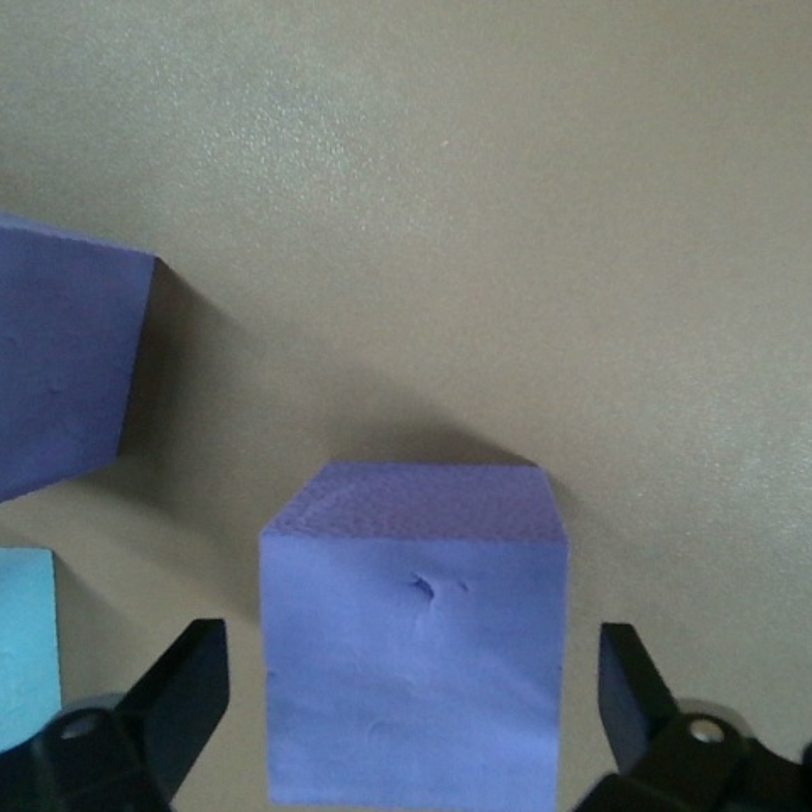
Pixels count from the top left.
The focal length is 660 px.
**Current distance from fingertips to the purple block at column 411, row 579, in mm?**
Around 49mm

